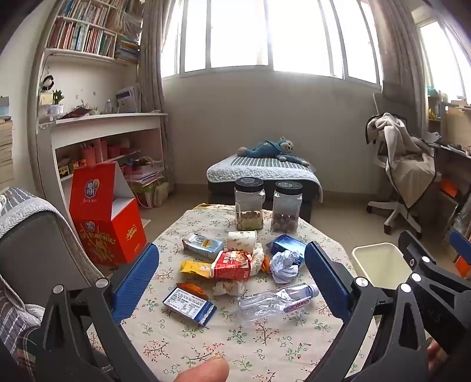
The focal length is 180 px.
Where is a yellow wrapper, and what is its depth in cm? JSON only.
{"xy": [200, 268], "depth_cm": 42.2}
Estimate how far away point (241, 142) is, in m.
1.399
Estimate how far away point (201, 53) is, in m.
1.192
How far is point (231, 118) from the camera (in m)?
1.342
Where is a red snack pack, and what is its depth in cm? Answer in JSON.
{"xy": [231, 264], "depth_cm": 35.9}
